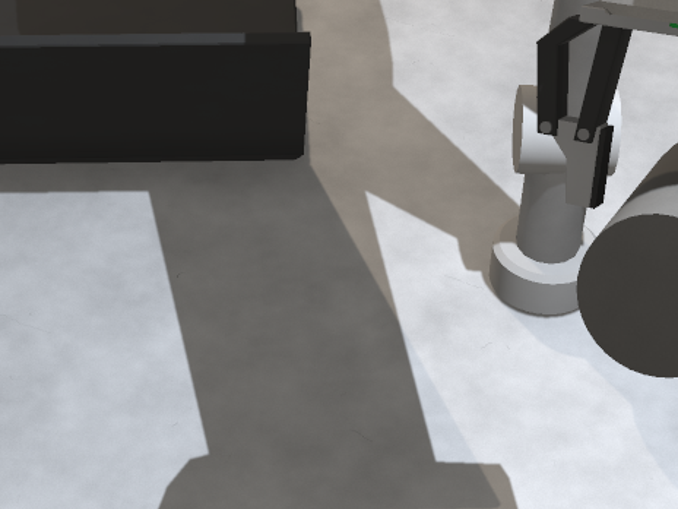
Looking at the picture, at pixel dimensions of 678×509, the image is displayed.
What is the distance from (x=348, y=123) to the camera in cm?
113.3

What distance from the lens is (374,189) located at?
1.08 meters

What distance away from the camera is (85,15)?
3.979 feet

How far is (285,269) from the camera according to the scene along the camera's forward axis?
1.01 meters

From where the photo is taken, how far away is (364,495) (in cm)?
87.0

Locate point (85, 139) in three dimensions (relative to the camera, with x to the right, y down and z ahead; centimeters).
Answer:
(-17.8, -8.1, 104.9)

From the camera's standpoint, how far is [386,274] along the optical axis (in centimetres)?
101.0

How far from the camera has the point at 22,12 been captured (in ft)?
3.98

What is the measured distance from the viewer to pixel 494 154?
1.11 meters

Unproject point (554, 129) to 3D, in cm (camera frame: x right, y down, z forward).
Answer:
(8.1, -4.7, 56.9)
